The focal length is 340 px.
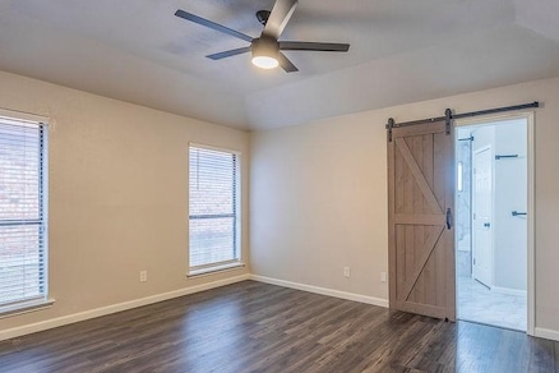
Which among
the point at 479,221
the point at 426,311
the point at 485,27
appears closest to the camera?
the point at 485,27

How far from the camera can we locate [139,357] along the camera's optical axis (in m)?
2.96

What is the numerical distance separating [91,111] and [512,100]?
4.50 meters

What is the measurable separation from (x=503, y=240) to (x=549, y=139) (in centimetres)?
208

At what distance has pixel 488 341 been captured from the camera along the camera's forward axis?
280 centimetres

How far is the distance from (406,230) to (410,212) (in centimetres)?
22

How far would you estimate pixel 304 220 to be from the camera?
16.3 ft

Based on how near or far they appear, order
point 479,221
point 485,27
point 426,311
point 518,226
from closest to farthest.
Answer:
point 485,27, point 426,311, point 518,226, point 479,221

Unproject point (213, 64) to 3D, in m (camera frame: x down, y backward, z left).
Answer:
(-1.32, -3.93, 0.67)

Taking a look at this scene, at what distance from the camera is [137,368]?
9.04 feet

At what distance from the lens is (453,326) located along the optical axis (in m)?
3.22

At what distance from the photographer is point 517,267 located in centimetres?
422

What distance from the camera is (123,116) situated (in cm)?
443

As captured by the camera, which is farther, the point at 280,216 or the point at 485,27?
the point at 280,216

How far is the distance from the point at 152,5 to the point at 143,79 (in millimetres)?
1420

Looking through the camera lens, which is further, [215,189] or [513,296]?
[215,189]

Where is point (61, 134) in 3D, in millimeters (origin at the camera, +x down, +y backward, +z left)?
(-521, -3978, 2227)

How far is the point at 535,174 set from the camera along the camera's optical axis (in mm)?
2904

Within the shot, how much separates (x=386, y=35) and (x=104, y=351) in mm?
3721

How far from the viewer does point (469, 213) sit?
232 inches

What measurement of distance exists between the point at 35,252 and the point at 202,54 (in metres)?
2.65

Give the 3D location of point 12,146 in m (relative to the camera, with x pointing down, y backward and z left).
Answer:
(-0.37, -3.74, 2.53)
